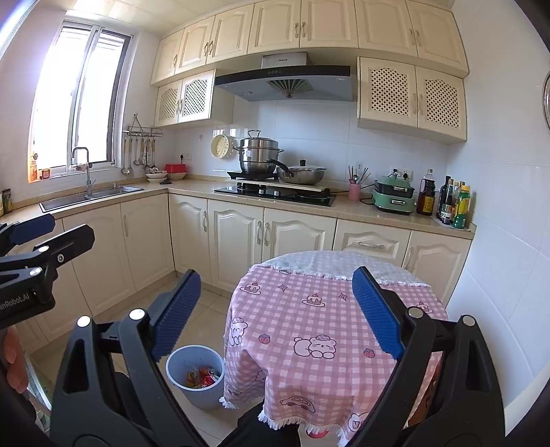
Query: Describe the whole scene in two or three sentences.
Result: This is a kitchen with cream cabinets above and below an L-shaped counter, with a sink under a window and a stove beneath a dark range hood. A table with a patterned tablecloth stands in the middle, with a bin on the tiled floor beside it. Black and blue gripper parts show at the bottom and left edges.
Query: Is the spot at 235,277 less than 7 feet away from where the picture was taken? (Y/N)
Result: Y
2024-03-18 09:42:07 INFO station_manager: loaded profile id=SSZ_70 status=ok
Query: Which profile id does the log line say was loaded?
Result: SSZ_70
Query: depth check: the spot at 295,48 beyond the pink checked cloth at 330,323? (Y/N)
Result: Y
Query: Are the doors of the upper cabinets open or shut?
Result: The upper cabinet doors are shut.
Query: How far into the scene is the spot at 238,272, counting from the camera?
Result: 4.5 feet, roughly.
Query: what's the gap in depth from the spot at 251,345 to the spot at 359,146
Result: It's 3.6 feet farther away.
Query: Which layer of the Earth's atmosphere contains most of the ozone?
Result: The stratosphere
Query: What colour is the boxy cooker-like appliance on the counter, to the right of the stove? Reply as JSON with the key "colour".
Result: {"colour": "green"}
